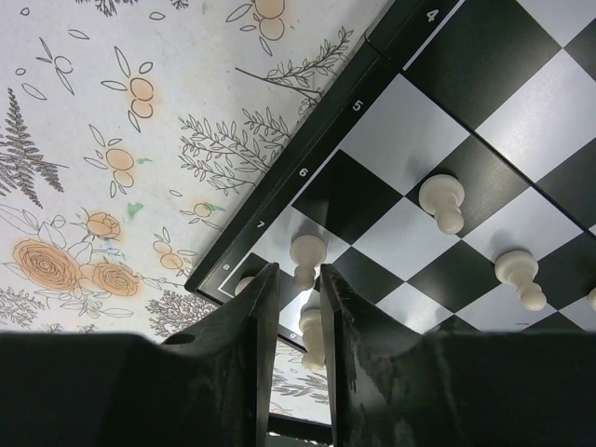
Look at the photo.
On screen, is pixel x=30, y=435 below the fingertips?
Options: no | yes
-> yes
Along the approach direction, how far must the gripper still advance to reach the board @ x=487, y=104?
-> 2.4 centimetres
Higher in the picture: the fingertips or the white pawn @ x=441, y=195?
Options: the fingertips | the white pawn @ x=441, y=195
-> the white pawn @ x=441, y=195
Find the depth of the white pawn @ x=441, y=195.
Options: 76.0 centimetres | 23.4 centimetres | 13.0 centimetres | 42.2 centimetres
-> 13.0 centimetres
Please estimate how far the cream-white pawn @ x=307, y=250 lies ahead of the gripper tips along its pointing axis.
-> 1.0 centimetres
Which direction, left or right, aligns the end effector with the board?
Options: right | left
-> right
